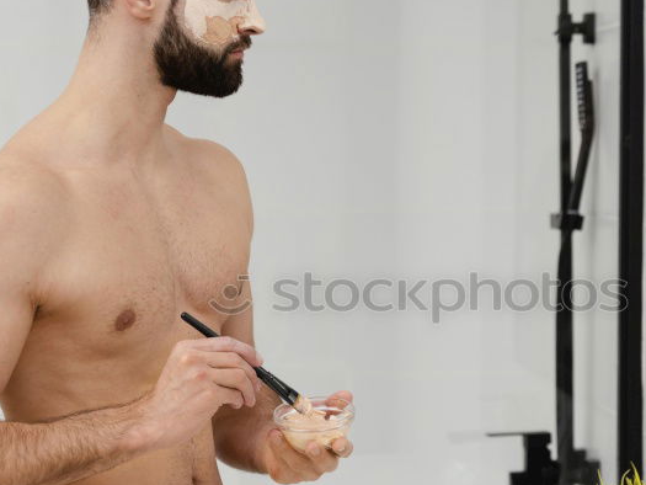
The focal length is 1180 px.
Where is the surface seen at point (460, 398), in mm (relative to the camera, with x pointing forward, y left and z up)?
(1901, -223, -252)

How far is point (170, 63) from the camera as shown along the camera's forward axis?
4.96 feet

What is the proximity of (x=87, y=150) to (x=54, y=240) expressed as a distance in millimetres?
149

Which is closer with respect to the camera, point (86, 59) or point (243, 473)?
point (86, 59)

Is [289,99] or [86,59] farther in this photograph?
[289,99]

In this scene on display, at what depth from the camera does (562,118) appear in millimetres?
1923

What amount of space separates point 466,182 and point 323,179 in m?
0.23

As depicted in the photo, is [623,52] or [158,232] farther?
[623,52]

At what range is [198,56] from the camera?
4.96 feet

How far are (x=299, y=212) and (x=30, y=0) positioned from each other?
515 mm

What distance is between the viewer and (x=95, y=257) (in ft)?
4.60

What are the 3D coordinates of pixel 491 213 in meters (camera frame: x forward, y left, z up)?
(1.90, -0.27, 0.05)

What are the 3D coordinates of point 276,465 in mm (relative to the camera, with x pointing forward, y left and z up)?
(1556, 61, -294)

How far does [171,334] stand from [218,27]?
390 mm

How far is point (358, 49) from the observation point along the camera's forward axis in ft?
6.17

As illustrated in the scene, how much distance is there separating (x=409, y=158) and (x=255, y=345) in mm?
384

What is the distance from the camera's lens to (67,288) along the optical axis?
4.49ft

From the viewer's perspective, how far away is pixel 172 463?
148cm

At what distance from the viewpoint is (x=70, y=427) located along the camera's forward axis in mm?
1318

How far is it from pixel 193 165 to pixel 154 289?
0.24 m

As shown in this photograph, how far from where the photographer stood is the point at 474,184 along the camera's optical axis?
74.9 inches
